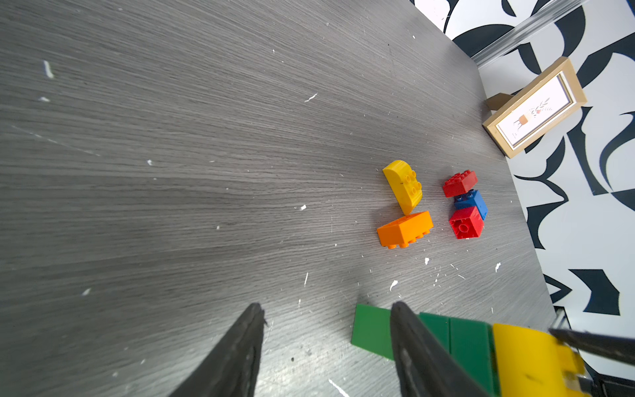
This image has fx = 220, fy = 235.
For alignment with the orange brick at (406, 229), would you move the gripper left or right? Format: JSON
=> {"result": "right"}
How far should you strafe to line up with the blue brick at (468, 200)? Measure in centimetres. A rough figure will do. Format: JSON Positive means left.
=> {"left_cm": -24}
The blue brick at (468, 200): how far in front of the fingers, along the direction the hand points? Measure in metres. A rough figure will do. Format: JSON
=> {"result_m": 0.25}
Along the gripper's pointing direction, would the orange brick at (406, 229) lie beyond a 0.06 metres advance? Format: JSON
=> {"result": true}
